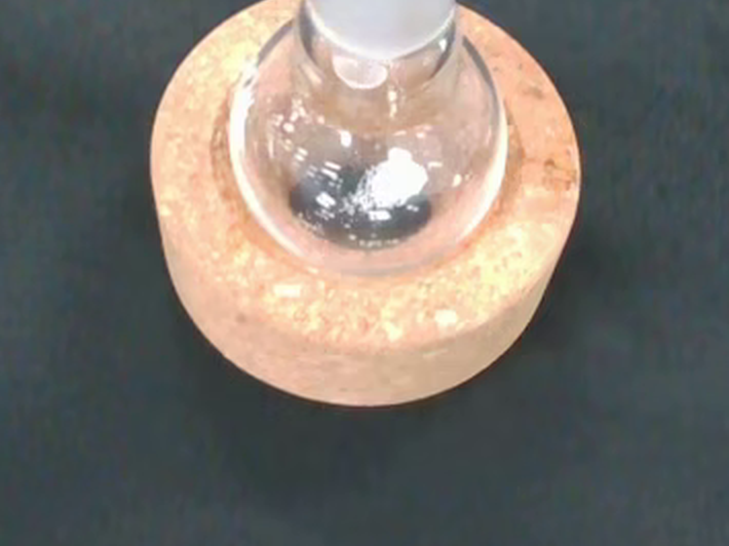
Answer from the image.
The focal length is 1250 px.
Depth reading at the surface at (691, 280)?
0.257 m
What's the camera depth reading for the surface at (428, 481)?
0.233 m
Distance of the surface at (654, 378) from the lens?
0.246 m
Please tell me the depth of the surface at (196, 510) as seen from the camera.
0.228 m
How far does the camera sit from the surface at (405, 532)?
0.228 m
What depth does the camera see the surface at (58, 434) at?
0.233 m
